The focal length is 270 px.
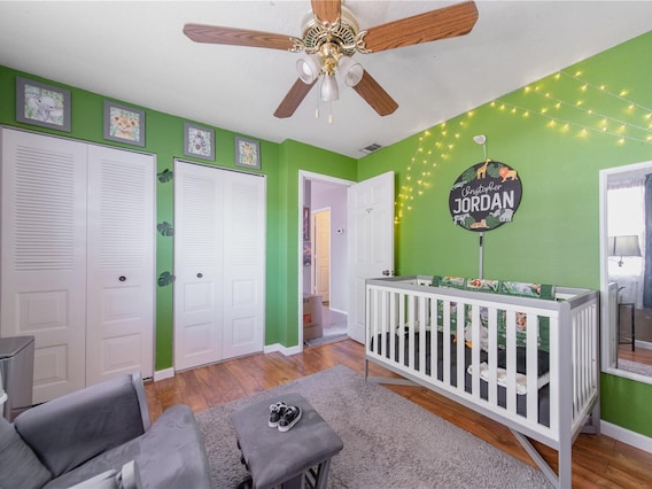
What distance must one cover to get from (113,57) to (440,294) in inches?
108

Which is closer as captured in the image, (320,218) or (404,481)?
(404,481)

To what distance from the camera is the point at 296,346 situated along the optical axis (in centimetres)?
309

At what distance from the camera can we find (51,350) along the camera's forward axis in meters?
2.18

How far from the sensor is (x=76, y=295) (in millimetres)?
2256

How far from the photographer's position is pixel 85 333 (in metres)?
2.28

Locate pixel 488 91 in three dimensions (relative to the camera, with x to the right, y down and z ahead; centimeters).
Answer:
(131, -123, 206)

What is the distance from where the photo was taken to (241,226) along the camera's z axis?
3.04 metres

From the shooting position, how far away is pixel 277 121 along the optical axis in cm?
266

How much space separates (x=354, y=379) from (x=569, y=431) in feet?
5.06

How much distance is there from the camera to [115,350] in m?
2.40

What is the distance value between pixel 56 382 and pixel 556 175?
4.07 meters

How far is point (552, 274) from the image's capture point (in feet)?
6.04

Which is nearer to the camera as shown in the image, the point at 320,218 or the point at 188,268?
the point at 188,268

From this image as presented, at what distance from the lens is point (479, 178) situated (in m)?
2.27

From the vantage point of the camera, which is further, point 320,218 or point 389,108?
point 320,218

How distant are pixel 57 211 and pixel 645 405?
13.8 feet

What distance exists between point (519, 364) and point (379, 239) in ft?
6.07

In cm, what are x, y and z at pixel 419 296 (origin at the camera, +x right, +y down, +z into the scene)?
(70, 38, 192)

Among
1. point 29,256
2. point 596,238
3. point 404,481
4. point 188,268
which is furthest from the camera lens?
point 188,268

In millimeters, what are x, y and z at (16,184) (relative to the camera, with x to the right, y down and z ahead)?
(-2211, -435, 2068)

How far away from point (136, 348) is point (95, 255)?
87 cm

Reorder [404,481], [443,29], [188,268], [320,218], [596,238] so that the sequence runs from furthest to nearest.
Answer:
[320,218], [188,268], [596,238], [404,481], [443,29]
